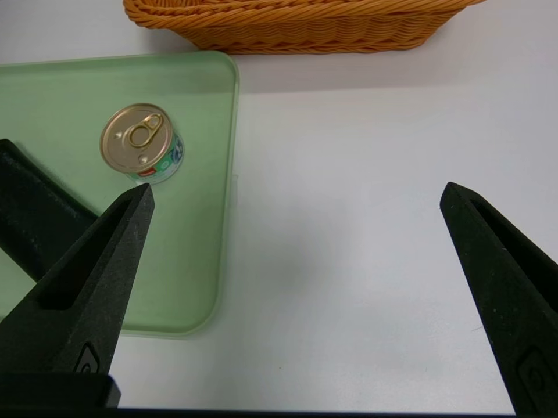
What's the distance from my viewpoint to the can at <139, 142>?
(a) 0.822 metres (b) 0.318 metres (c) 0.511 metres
(b)
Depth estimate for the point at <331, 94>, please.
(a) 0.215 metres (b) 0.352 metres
(b)
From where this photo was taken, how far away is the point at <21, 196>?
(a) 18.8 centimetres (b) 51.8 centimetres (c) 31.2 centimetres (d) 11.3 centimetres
(c)
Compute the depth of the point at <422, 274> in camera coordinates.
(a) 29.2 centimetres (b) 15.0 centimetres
(a)
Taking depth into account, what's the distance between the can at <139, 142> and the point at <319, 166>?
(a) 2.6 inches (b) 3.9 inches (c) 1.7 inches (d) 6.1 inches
(d)
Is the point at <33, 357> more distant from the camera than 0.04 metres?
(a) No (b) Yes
(b)
